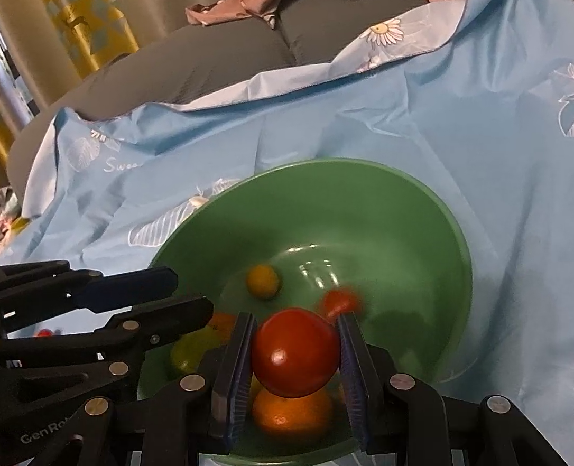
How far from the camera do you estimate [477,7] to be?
13.45 inches

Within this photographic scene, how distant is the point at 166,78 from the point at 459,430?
641 mm

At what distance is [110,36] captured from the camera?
31.57 inches

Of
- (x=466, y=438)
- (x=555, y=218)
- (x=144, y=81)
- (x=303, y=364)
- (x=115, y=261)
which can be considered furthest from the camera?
(x=144, y=81)

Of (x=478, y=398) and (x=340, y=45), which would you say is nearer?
(x=478, y=398)

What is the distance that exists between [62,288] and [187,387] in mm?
106

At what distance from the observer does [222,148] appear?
487 millimetres

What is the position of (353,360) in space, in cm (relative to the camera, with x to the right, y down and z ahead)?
(1.9, 3.7, 8.8)

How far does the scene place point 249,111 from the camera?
54.6 cm

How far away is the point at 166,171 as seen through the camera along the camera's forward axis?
49.8cm

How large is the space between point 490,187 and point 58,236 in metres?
0.646

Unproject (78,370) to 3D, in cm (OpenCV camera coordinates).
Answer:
(-7.0, 4.5, 8.5)

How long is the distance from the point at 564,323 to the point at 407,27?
458 mm

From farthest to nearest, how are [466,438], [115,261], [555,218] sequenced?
[115,261] → [555,218] → [466,438]

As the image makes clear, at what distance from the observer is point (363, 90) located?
0.462 metres

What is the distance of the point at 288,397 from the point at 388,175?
153 millimetres

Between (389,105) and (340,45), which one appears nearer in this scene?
(389,105)

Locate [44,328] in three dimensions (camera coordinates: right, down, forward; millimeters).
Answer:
(-320, 123, 328)

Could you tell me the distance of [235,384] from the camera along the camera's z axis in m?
0.078

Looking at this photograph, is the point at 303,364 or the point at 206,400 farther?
the point at 303,364

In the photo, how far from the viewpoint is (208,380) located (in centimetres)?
7.8

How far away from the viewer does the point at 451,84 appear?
40.7cm

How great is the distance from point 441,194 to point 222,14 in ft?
1.720
